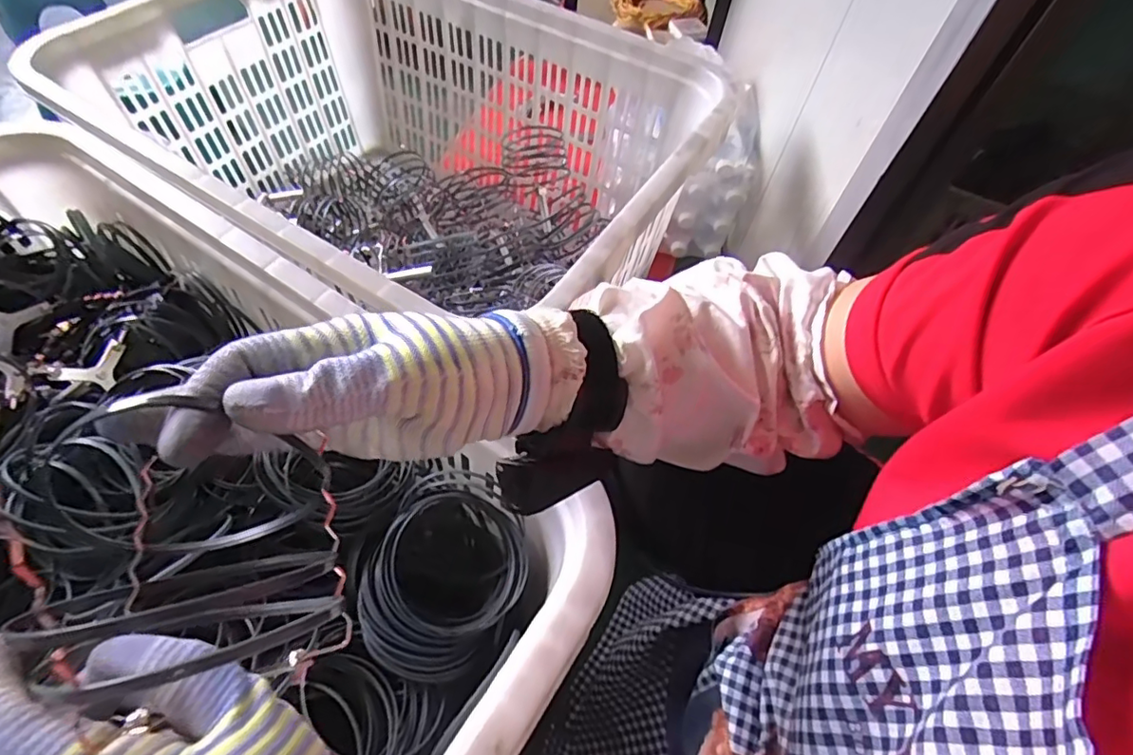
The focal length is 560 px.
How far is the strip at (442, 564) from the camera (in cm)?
47.7
